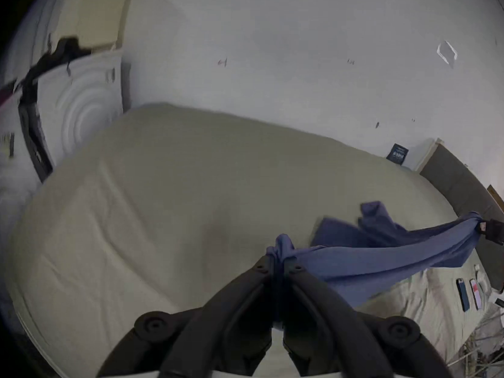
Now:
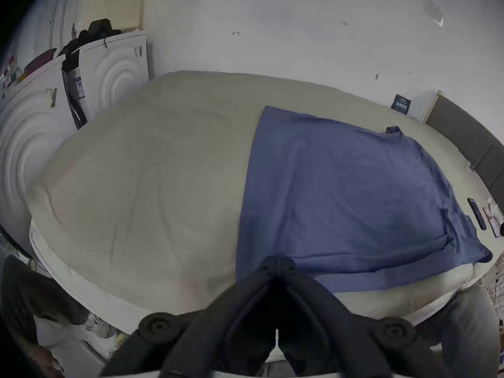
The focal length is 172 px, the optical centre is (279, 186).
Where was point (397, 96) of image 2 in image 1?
[395, 145]
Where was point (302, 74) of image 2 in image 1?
[295, 120]
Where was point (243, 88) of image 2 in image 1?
[221, 152]
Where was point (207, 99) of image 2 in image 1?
[171, 179]
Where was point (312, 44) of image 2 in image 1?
[310, 85]
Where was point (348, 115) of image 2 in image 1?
[347, 198]
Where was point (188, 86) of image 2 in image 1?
[156, 140]
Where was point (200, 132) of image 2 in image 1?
[160, 264]
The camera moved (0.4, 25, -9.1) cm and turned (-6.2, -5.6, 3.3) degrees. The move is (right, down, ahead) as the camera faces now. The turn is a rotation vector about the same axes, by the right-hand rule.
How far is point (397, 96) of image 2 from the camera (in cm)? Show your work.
Match in image 1: (395, 145)
Lens distortion: too large to triangulate
Depth: about 101.9 cm
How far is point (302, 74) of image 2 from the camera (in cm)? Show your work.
Match in image 1: (295, 120)
Lens distortion: too large to triangulate
Depth: about 98.0 cm
